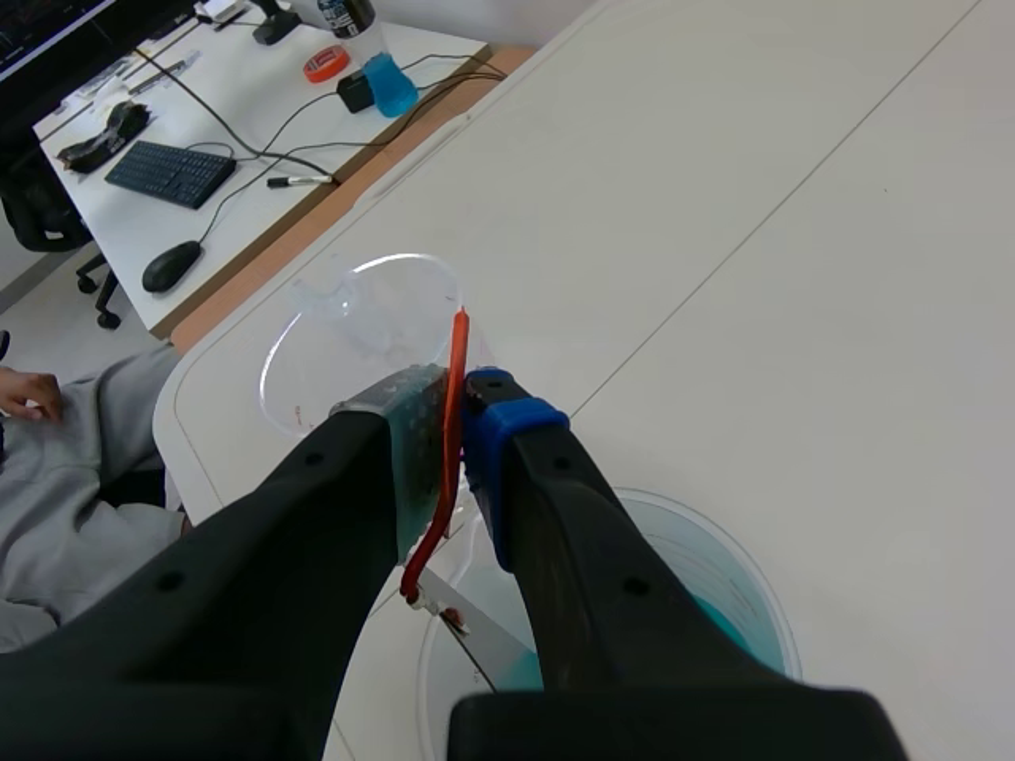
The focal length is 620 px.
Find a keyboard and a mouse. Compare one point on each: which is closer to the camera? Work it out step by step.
Keyboard: at (178, 175), depth ≈ 114.6 cm
Mouse: at (170, 265), depth ≈ 94.3 cm
Compare the depths: 94.3 < 114.6
Answer: mouse
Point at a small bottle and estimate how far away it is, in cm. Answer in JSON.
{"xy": [378, 59], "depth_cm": 94.6}
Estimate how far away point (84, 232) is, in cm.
228.2
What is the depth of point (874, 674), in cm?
19.8
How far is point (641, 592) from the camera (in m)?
0.066
